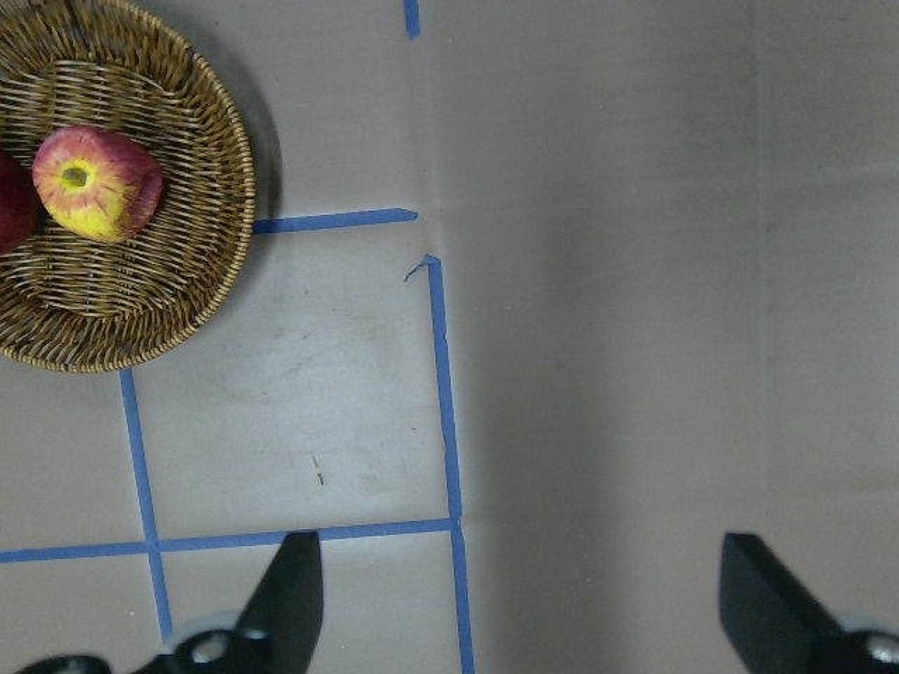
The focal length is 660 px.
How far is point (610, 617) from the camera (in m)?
0.517
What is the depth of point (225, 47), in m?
0.443
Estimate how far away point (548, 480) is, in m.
0.498
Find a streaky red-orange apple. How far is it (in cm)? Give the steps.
Location: (99, 181)
Opposite edges: (71, 230), (120, 133)
Apparent span = √((120 - 71)² + (230 - 133)²) = 109 px
Physical span ≈ 6.7 cm
Distance from the camera = focal length × physical span / apparent span = 660 × 6.7 / 109 = 40.6 cm
